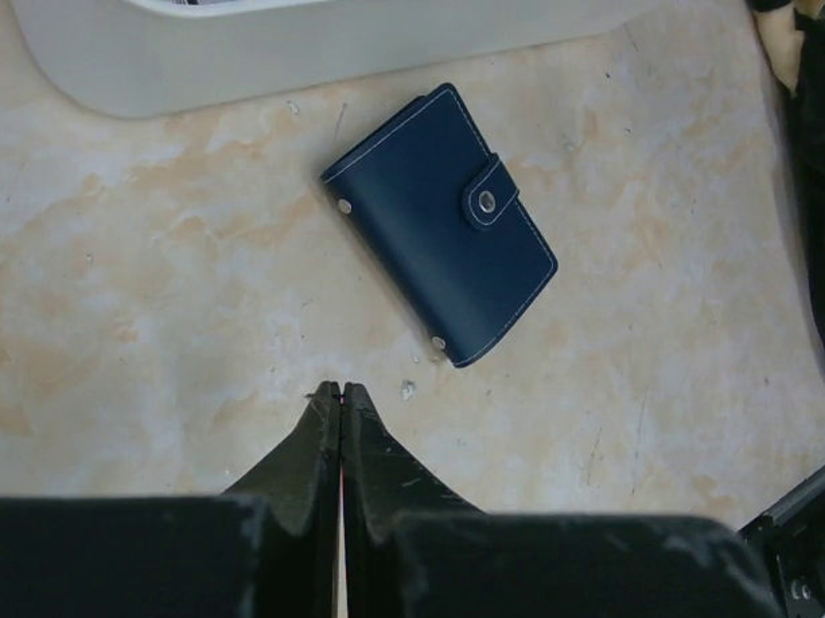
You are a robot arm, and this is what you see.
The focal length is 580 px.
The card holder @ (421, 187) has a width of 10.5 cm.
